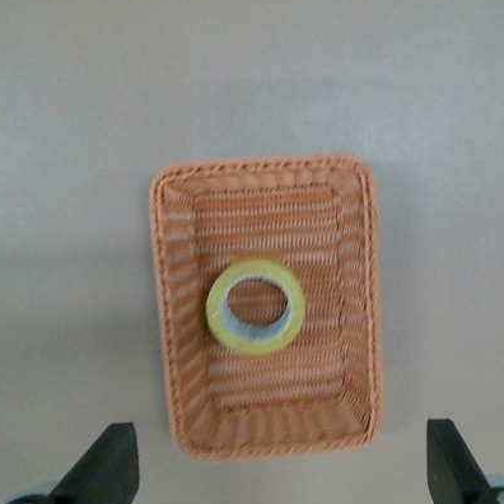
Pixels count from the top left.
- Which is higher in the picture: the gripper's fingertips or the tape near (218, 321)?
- The tape near (218, 321).
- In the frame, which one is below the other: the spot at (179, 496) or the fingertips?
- The spot at (179, 496).
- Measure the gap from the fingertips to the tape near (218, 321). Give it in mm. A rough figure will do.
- Approximately 424 mm.
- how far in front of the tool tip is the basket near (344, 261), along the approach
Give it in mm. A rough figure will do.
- Approximately 427 mm.
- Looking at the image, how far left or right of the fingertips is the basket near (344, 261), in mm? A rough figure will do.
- Right 50 mm.
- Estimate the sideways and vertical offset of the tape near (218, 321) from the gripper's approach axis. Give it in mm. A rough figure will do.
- Left 98 mm, down 70 mm.
